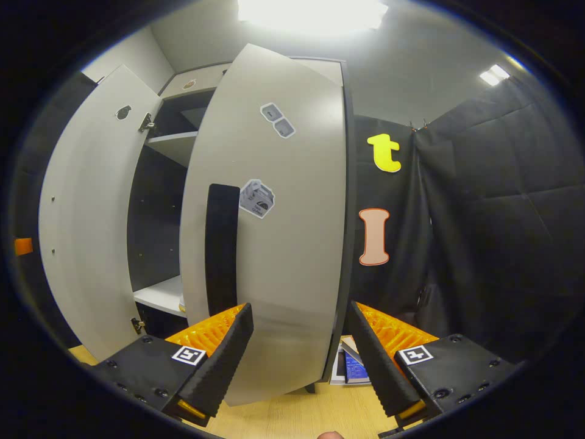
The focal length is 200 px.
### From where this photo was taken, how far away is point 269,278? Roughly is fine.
29 cm.

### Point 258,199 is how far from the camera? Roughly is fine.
29 cm.

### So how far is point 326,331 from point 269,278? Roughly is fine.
17 cm.

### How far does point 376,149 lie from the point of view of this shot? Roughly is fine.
95 cm.

